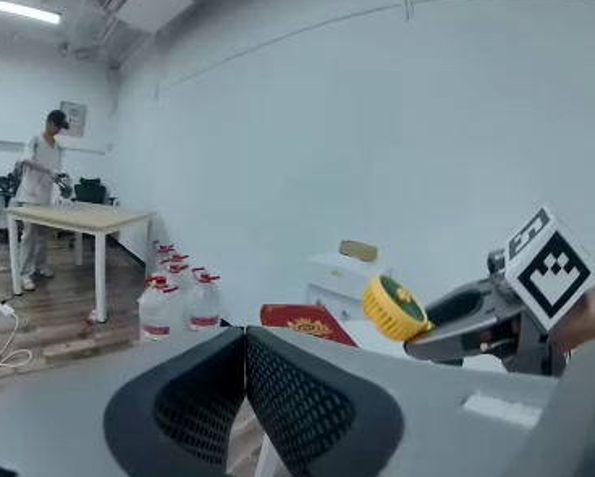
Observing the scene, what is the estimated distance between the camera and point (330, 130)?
124.8cm

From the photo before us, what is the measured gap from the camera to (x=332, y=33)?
1143mm

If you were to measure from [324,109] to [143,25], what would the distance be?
240.8 cm

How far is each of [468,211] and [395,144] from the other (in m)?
0.434

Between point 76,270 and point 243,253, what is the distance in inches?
82.88

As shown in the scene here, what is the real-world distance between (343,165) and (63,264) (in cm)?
315.6

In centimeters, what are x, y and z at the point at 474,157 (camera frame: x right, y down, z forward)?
(76.2, -31.1, 92.6)

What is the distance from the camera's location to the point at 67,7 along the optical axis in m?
1.335

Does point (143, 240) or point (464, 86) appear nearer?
point (464, 86)

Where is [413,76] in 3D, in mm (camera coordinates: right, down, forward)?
(580, -734, 989)

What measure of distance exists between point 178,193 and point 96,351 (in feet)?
4.867

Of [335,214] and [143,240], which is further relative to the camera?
[143,240]

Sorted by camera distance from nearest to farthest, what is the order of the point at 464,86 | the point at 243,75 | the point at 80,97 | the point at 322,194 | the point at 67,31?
the point at 464,86, the point at 322,194, the point at 243,75, the point at 67,31, the point at 80,97

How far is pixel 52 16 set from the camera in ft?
3.680

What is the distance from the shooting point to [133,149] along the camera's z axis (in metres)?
2.620

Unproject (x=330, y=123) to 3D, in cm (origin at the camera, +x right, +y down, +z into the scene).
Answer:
(19.5, -61.1, 124.4)

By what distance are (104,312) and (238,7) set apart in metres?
2.728

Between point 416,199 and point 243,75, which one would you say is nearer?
point 416,199

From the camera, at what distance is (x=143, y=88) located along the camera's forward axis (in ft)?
7.948

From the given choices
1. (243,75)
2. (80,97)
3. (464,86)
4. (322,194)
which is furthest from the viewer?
(80,97)

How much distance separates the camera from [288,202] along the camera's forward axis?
1441 millimetres

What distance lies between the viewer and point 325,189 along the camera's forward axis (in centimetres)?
130.9

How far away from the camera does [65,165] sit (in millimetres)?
2723
